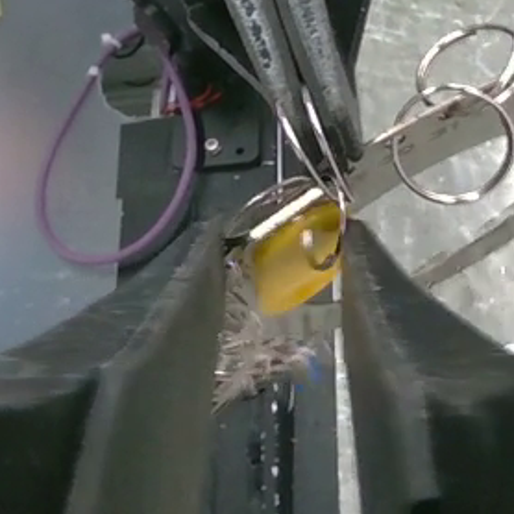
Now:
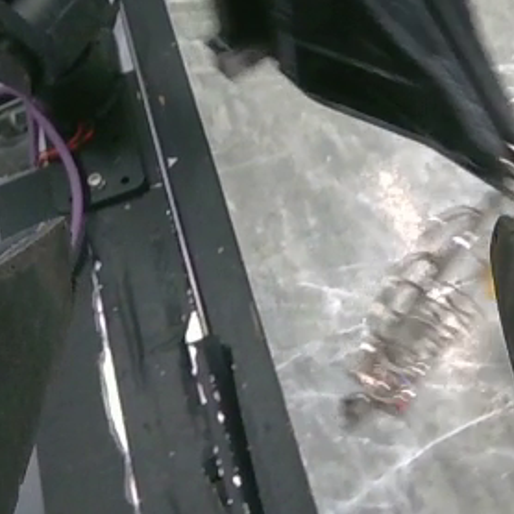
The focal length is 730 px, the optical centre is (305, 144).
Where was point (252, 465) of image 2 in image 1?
[292, 457]
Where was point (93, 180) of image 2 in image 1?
[210, 144]
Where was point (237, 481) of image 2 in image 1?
[275, 471]
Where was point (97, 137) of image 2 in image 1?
[222, 101]
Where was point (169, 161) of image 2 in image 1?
[286, 141]
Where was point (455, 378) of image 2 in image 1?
hidden
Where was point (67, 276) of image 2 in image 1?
on the gripper
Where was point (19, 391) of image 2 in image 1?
on the gripper
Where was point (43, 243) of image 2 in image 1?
on the gripper
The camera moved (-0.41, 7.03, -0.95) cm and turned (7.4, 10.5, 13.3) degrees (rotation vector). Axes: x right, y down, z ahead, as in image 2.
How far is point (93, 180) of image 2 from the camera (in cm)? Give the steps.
Same point in image 1: (210, 144)
Lens distortion: small
Corrected for the turn = (210, 144) rotated by (-7.4, -10.5, -13.3) degrees = (82, 279)
Disparity in y = 279 - 180 = 99 px
Pixels from centre = 279 - 144 = 135 px
Depth = (focal length * move down - pixels from centre * move ahead) / disparity = (730 * 7.03 - 135 * (-0.95)) / 99 = (5131.9 - (-128.25)) / 99 = 5260.15 / 99 = 53.1 cm
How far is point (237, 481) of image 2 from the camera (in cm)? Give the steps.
Same point in image 1: (275, 471)
Lens distortion: small
Corrected for the turn = (275, 471) rotated by (-7.4, -10.5, -13.3) degrees = (228, 612)
Disparity in y = 612 - 481 = 131 px
Pixels from centre = 612 - 144 = 468 px
Depth = (focal length * move down - pixels from centre * move ahead) / disparity = (730 * 7.03 - 468 * (-0.95)) / 131 = (5131.9 - (-444.6)) / 131 = 5576.5 / 131 = 42.6 cm
